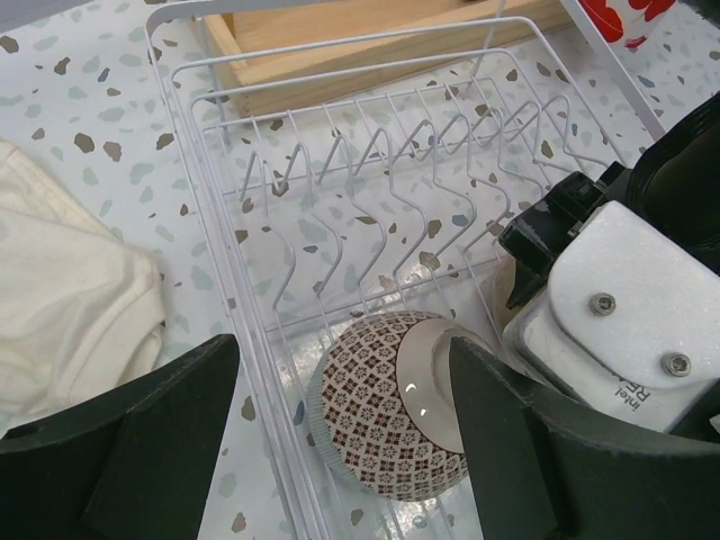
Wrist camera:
Q: left or right of the gripper, the patterned bowl @ (380, 407)? Answer in a sentence.
A: To center on the patterned bowl @ (380, 407), the arm must translate right.
Q: So is the dish rack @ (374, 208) left of the fingers, or right of them? Answer in a sentence.
A: Relative to the gripper, the dish rack is on the right.
Q: How far ahead of your fingertips is the dish rack, counting only the way the gripper faces? Answer in a sentence.
A: Along the tool axis, the dish rack sits beyond the tool tip by 20.6 centimeters.
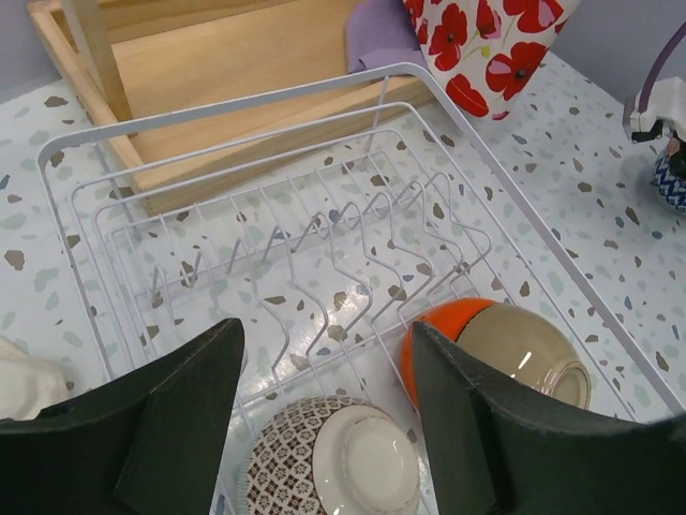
Q: left or right of the gripper, the orange bowl @ (448, 317)? Answer in a sentence.
A: To center on the orange bowl @ (448, 317), the arm must translate right.
Q: So is the white cloth @ (32, 383) left of the fingers, or right of them? Answer in a sentence.
A: Relative to the gripper, the white cloth @ (32, 383) is on the left.
Q: How far ahead of your fingertips is the orange bowl @ (448, 317), counting only the way the gripper faces? Answer in a sentence.
A: Along the tool axis, the orange bowl @ (448, 317) sits beyond the tool tip by 9.4 centimeters.
